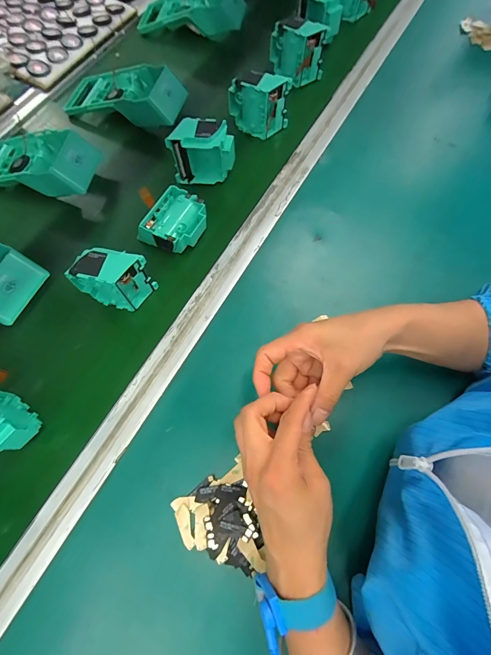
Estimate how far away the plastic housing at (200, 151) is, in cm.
44.2
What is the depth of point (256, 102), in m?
0.45
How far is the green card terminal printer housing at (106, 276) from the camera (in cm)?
37.6
